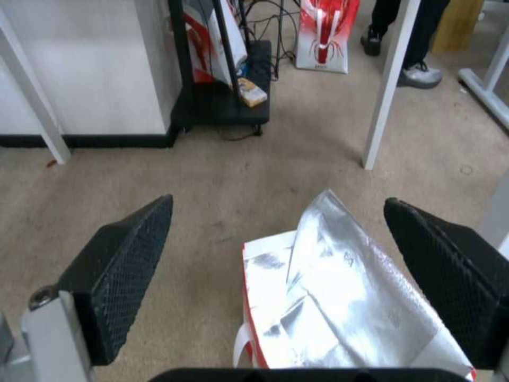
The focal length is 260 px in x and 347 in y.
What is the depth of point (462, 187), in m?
0.899
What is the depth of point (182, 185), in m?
0.928
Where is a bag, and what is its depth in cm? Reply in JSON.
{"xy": [327, 20], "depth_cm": 127.9}
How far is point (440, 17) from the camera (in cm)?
115.1
